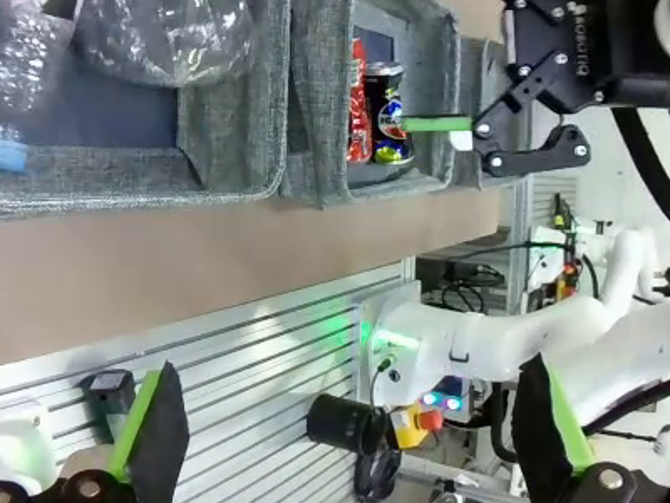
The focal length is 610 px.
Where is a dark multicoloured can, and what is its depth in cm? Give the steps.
Pixel: (384, 143)
Edges: (382, 63), (394, 163)
Size in the image = sqrt((394 - 382)**2 + (163 - 63)**2) = 101 px
True size ~ 11.4 cm
Distance from the camera = focal length * true size / size in the image = 610 * 11.4 / 101 = 68.9 cm
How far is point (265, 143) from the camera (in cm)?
45.2
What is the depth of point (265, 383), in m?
0.83
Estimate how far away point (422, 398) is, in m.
1.12
